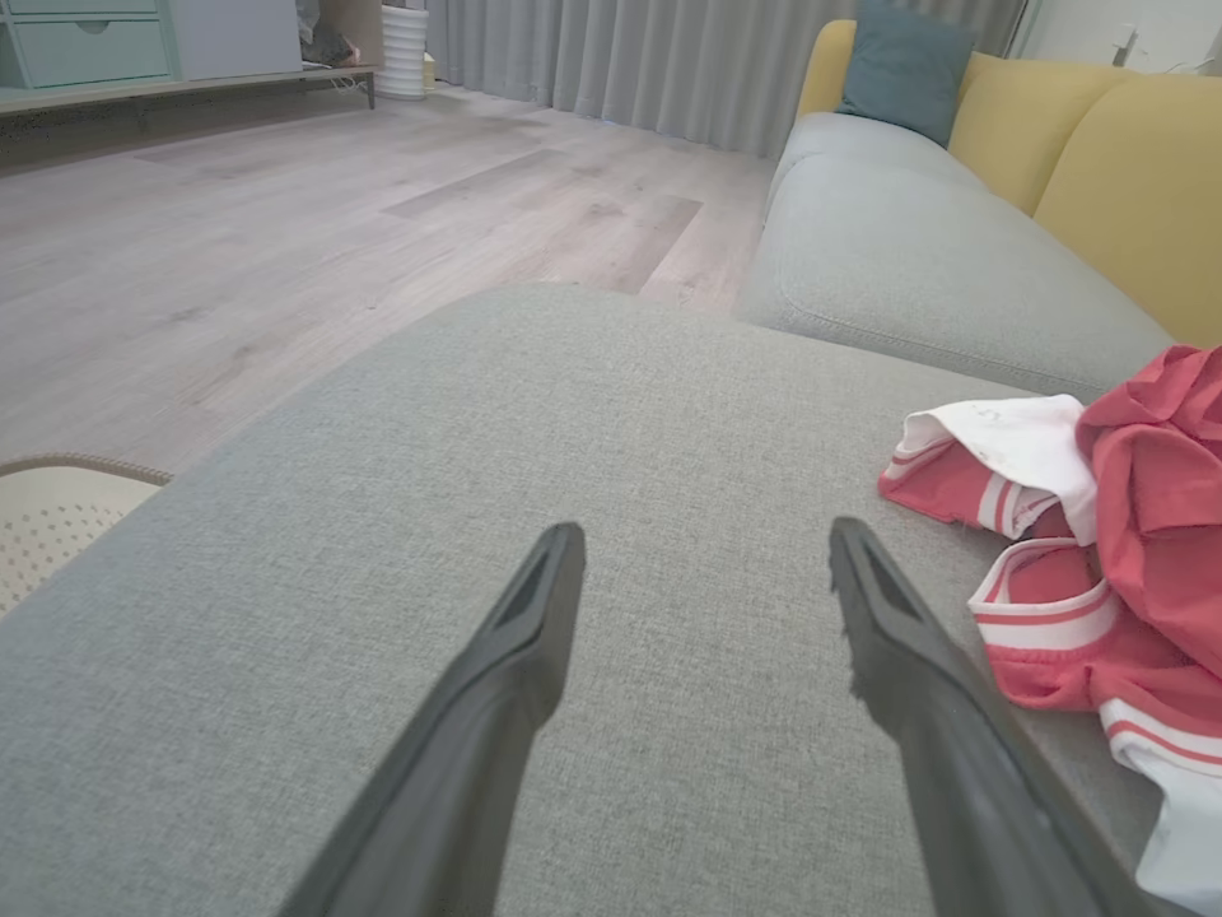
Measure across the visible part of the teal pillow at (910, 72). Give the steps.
Real span ≈ 42.2 cm
Endpoints: (852, 57), (959, 85)
Span in the image = √((959 − 852)² + (85 − 57)²) = 111 px
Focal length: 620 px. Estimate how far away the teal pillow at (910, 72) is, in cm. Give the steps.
Depth = focal length × real span ÷ span in the image = 620 × 42.2 ÷ 111 = 235.7 cm
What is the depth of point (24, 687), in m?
0.18
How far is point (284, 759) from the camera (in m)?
0.18
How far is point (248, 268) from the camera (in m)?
1.19
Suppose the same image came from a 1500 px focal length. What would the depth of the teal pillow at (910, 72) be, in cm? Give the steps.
Depth = focal length × real span ÷ span in the image = 1500 × 42.2 ÷ 111 = 570.3 cm
